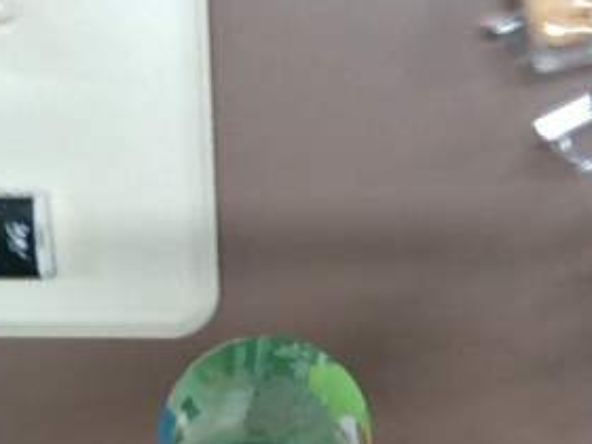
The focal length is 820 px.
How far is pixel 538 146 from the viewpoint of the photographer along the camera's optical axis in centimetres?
50.9

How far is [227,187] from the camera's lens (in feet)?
1.734

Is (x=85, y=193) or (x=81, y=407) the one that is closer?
(x=85, y=193)

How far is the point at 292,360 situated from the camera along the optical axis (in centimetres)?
19.0

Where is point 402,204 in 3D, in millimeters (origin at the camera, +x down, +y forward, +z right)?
(-11, 523, 69)

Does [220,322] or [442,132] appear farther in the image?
[220,322]

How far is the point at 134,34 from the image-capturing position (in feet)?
1.673

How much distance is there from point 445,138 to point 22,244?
273 millimetres

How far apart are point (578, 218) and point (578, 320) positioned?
0.069 m

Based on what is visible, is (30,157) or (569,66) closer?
(569,66)

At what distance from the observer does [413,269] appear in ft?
1.744

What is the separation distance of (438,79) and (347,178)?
0.084m

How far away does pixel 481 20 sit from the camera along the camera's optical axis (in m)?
0.496

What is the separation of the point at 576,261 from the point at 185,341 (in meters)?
0.264

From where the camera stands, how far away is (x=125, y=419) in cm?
56.8

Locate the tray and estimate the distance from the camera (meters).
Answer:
[142, 130], 0.522 meters

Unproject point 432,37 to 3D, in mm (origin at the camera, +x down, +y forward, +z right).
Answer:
(-113, 500, 84)

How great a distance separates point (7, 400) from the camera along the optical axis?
1.872ft
